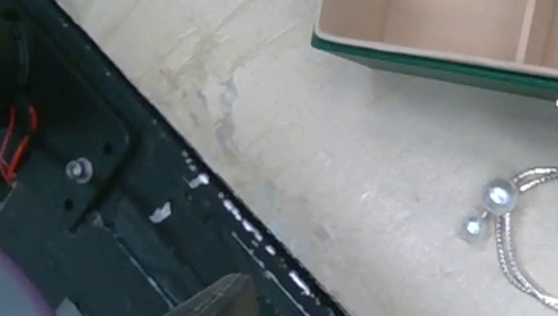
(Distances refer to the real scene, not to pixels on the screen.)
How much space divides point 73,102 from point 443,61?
22.5 cm

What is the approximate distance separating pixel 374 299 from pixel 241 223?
0.256 feet

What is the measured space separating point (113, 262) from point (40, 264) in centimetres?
5.2

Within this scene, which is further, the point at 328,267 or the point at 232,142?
the point at 232,142

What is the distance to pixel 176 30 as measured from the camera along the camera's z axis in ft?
1.23

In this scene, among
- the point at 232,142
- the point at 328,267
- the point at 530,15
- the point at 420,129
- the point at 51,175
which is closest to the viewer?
the point at 530,15

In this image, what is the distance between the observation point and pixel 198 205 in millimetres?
363

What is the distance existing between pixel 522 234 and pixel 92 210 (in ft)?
0.75

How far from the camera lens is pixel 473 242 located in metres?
0.29

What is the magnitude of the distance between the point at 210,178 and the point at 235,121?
0.104 ft

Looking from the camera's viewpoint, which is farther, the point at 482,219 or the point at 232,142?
the point at 232,142

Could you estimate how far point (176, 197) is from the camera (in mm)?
370

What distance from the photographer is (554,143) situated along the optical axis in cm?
27.3

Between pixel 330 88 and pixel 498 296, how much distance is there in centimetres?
12.3

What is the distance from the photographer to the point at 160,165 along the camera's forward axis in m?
0.38

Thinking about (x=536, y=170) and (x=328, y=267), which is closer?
(x=536, y=170)

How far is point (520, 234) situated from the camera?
27.9 centimetres

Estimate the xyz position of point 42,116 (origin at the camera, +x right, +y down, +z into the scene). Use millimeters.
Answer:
(-124, -21, 405)

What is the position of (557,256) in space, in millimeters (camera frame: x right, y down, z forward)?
(115, 41, 271)

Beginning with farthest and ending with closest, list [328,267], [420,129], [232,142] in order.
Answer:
[232,142]
[328,267]
[420,129]

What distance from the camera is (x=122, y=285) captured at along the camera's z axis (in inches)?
14.98

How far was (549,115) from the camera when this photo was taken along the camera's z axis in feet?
0.90

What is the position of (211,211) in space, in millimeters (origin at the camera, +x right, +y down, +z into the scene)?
(-32, 28, 359)
